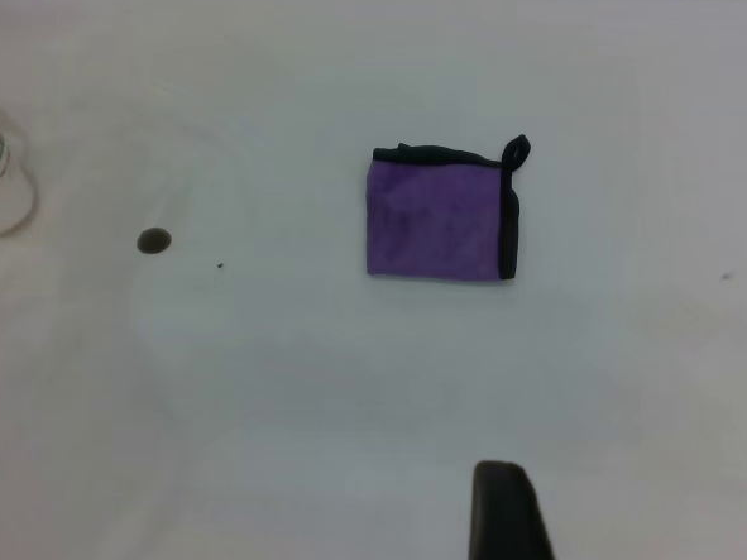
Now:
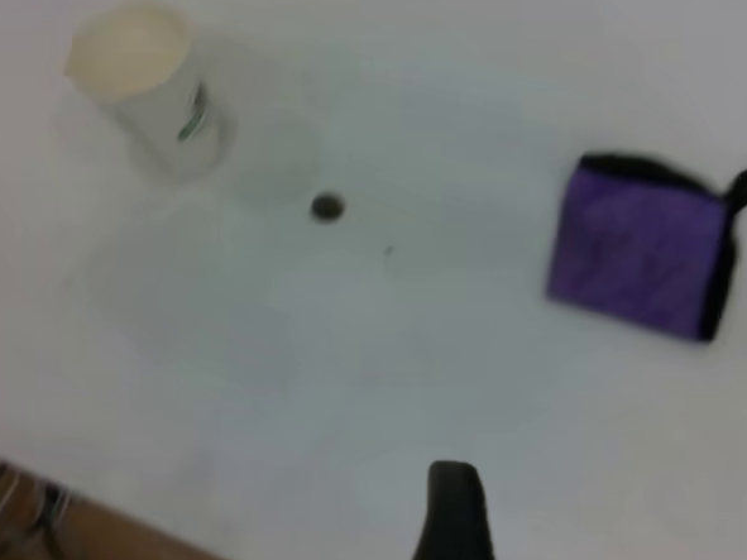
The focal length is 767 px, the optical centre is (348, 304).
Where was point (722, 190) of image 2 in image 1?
[498, 157]
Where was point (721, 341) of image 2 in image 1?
[519, 278]
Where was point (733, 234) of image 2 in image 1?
[511, 191]
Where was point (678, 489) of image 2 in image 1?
[514, 405]
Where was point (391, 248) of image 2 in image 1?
[221, 262]
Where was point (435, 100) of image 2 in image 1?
[238, 135]
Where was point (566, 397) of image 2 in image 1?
[403, 351]
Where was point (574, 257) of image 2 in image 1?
[385, 235]
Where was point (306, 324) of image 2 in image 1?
[150, 344]
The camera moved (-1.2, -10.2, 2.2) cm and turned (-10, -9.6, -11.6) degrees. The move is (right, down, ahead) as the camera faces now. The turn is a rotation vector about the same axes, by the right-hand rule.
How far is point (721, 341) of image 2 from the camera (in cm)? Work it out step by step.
Same point in image 1: (519, 278)
Lens distortion: small
With the camera's turn undone = (519, 278) rotated by (10, 9.6, 11.6) degrees = (680, 189)
Shift in y = 189 − 341 = -152 px
Pixels from centre = 189 − 304 = -115 px
Depth = (focal length × move down − pixels from centre × move ahead) ÷ shift = (767 × (-10.2) − (-115) × 2.2) ÷ (-152) = (-7823.4 − (-253)) ÷ (-152) = -7570.4 ÷ (-152) = 49.8 cm
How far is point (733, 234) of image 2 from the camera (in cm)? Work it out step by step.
Same point in image 1: (511, 191)
Lens distortion: small
With the camera's turn undone = (511, 191) rotated by (10, 9.6, 11.6) degrees = (697, 92)
Shift in y = 92 − 234 = -142 px
Pixels from centre = 92 − 304 = -212 px
Depth = (focal length × move down − pixels from centre × move ahead) ÷ shift = (767 × (-10.2) − (-212) × 2.2) ÷ (-142) = (-7823.4 − (-466.4)) ÷ (-142) = -7357 ÷ (-142) = 51.8 cm
